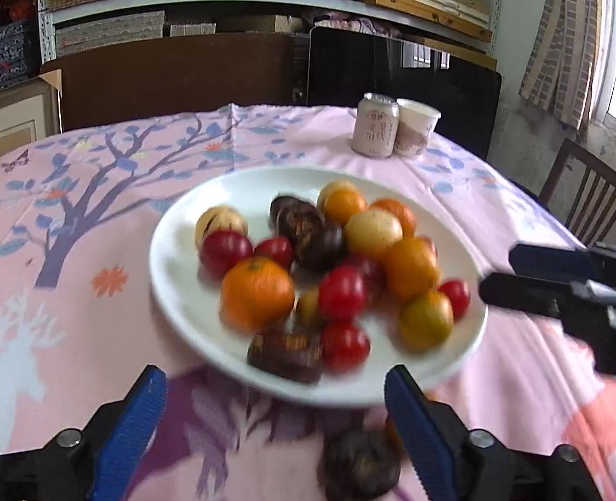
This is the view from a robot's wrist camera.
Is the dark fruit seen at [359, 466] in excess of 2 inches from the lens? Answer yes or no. yes
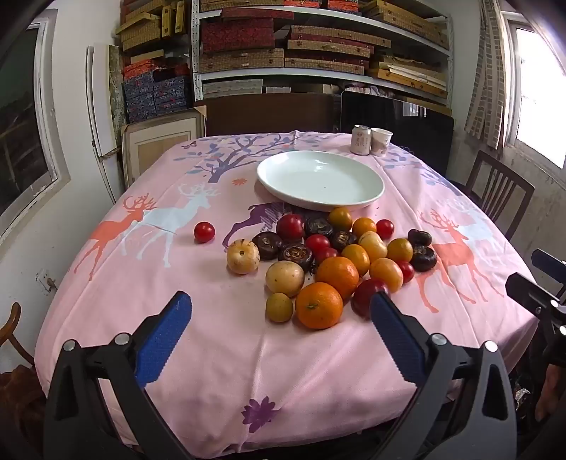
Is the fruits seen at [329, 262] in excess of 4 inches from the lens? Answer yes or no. yes
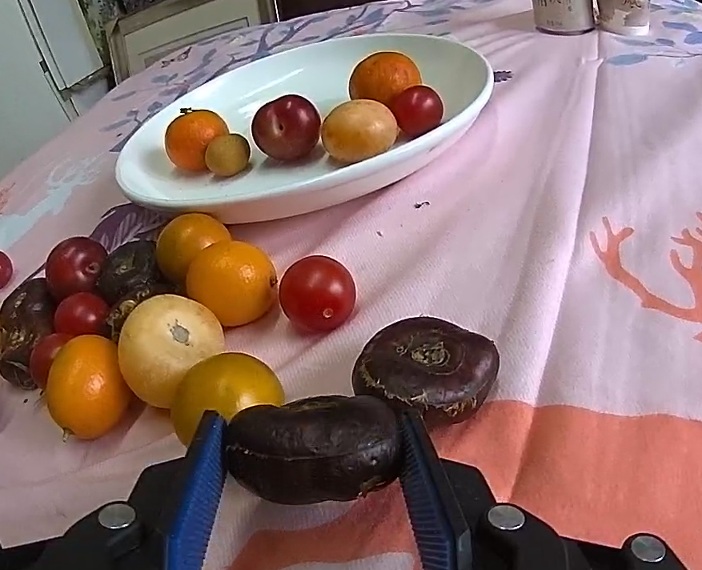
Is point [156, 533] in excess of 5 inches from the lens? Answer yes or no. no
